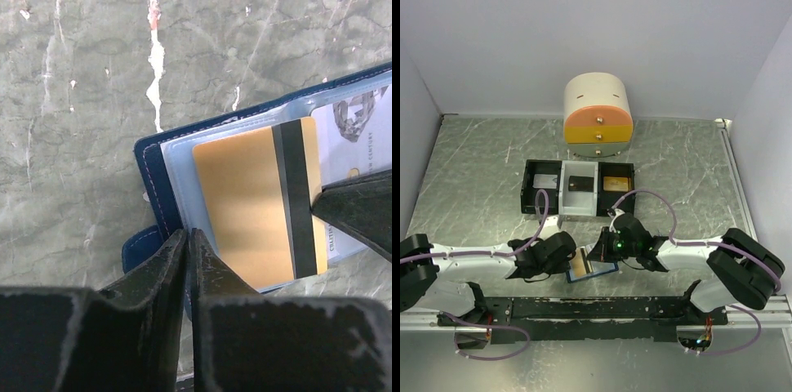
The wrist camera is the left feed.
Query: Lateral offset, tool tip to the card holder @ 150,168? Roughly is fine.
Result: Left: 2 centimetres
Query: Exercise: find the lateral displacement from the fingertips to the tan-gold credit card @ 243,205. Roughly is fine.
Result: Right: 2 centimetres
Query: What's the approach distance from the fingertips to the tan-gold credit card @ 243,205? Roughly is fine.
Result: 1 centimetre
